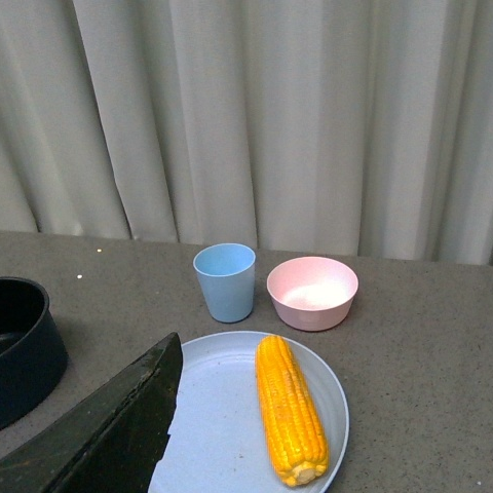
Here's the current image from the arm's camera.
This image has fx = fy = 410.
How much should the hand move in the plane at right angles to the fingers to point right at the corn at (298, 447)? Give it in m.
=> 0.017 meters to the left; 0.233 meters down
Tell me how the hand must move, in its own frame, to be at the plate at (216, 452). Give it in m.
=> 0.094 meters to the left; 0.279 meters down; 0.156 meters forward
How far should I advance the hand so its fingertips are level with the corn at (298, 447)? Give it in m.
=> 0.131 meters
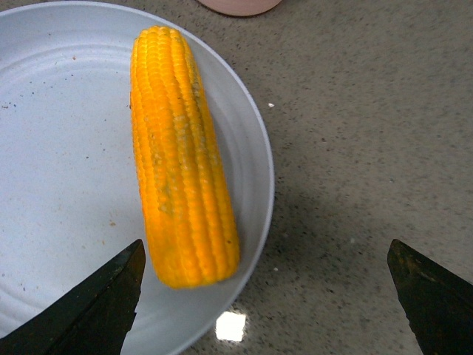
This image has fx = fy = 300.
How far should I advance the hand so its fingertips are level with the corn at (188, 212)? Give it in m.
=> 0.045 meters
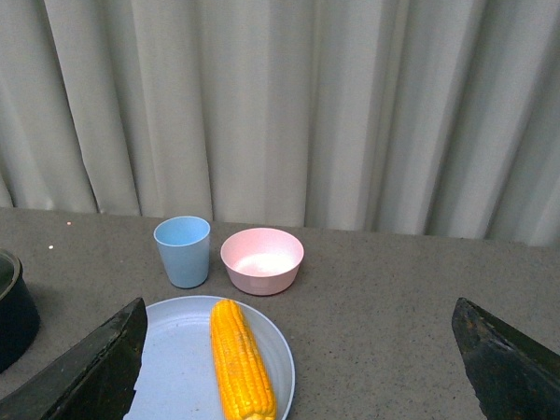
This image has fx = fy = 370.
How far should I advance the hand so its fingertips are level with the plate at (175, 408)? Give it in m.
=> 0.154 meters
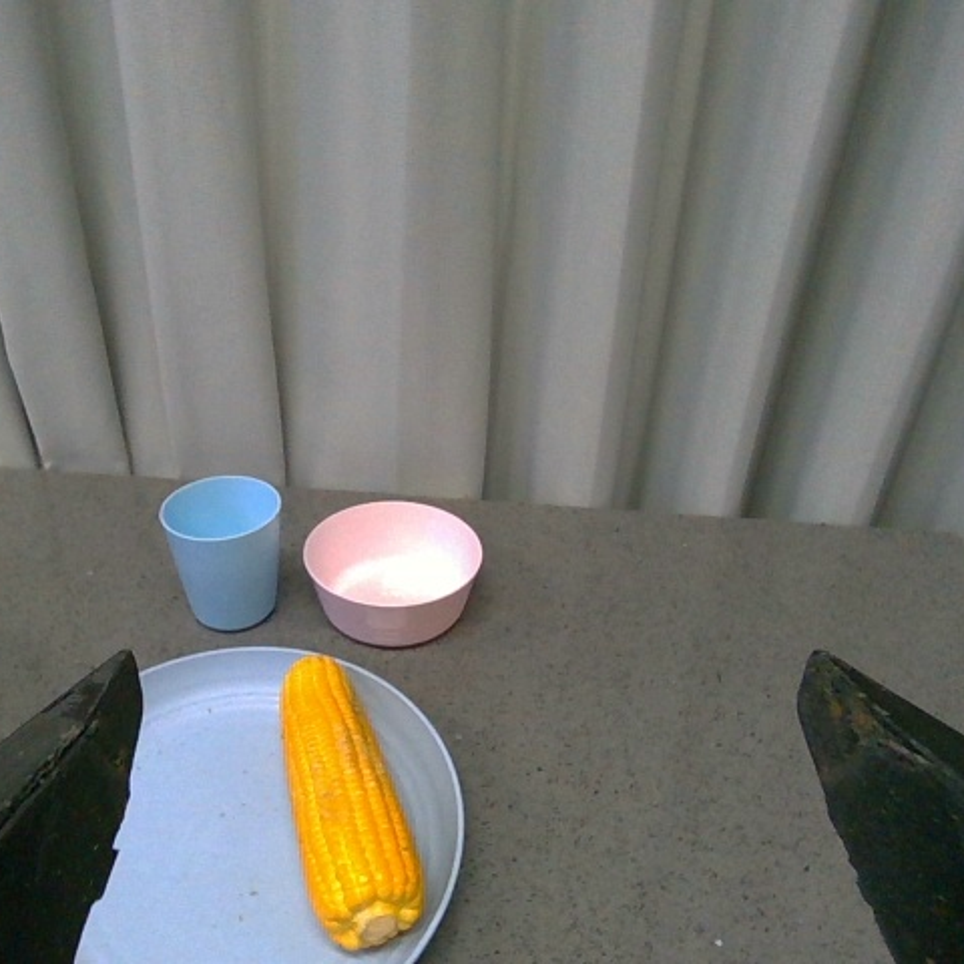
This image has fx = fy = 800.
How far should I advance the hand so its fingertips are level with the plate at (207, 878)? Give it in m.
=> 0.159 meters
